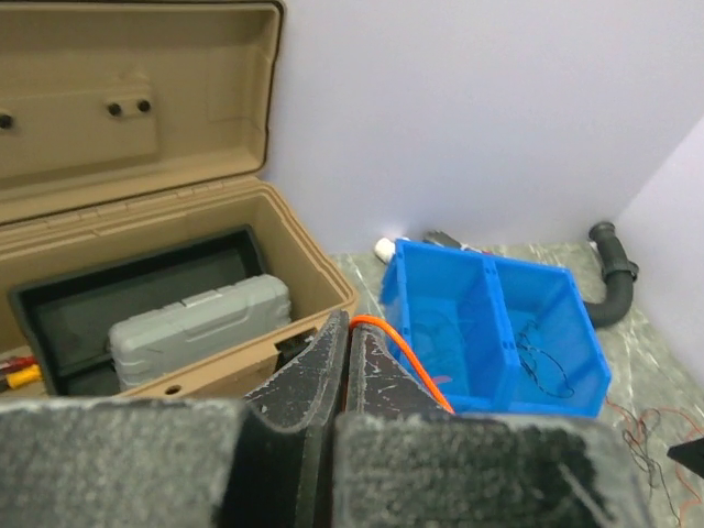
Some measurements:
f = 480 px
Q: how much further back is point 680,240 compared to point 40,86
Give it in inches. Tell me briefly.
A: Taking point 40,86 as the reference, point 680,240 is farther away by 16.5 inches.
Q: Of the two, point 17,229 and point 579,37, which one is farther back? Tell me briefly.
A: Measured from the camera, the farther of point 17,229 and point 579,37 is point 579,37.
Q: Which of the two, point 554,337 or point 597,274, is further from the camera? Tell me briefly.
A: Given point 554,337 and point 597,274, the farther one from the lens is point 597,274.
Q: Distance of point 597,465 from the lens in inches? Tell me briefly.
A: The estimated depth of point 597,465 from the camera is 1.2 inches.
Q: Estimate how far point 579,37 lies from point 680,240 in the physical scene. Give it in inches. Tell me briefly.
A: The segment joining point 680,240 and point 579,37 has a length of 18.6 inches.
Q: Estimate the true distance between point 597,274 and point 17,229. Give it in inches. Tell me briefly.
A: Measured point to point, point 597,274 and point 17,229 are 38.5 inches apart.
